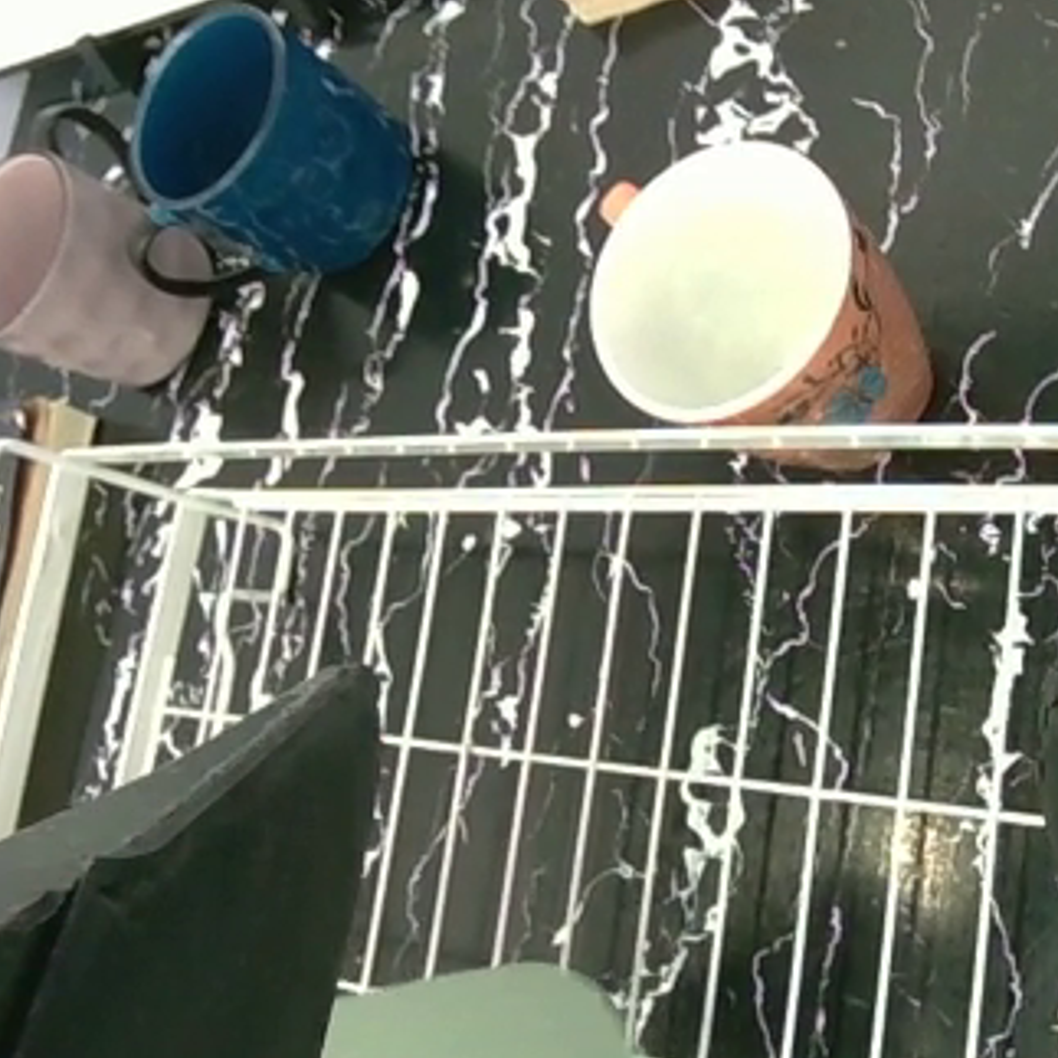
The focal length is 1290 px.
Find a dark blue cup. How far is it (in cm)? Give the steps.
Position in the image: (266, 149)
Opposite edges: (133, 159), (404, 129)
Apparent size = √((404 − 133)² + (159 − 129)²) = 273 px
Physical size ≈ 11.2 cm
Depth = focal length × physical size ÷ apparent size = 1290 × 11.2 ÷ 273 = 52.9 cm
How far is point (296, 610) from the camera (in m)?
0.548
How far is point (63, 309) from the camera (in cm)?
55.7
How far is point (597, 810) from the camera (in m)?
0.455
